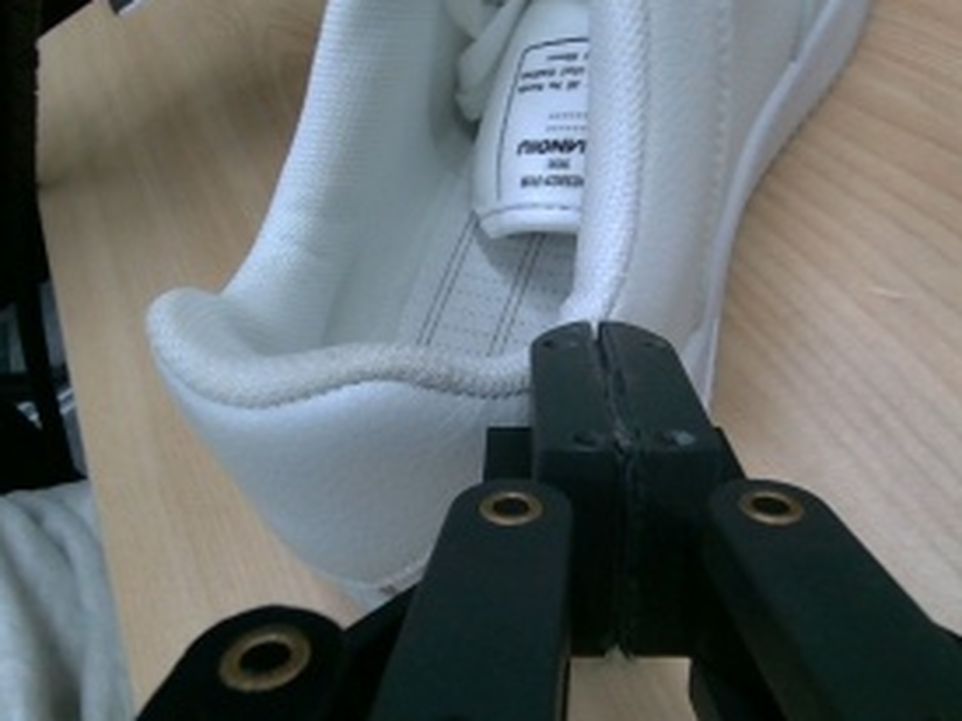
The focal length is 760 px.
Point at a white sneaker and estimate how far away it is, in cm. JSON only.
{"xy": [467, 232], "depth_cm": 20.7}
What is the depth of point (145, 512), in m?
0.22
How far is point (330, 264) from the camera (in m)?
0.18
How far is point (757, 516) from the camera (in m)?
0.07
